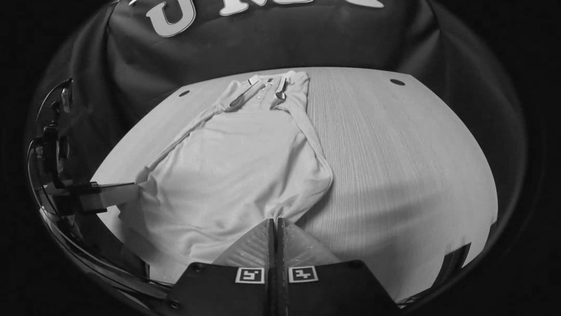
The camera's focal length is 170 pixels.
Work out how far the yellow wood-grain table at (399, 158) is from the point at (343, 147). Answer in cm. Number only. 10.1
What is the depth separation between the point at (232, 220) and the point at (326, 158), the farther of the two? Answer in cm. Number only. 5.4
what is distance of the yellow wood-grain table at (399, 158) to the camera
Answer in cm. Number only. 22.3
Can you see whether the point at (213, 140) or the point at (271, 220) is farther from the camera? point at (213, 140)
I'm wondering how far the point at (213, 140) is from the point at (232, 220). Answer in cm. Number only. 19.1
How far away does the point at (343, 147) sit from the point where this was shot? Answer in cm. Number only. 25.6
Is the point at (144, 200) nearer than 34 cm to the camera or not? Yes.
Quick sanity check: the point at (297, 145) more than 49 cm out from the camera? No.
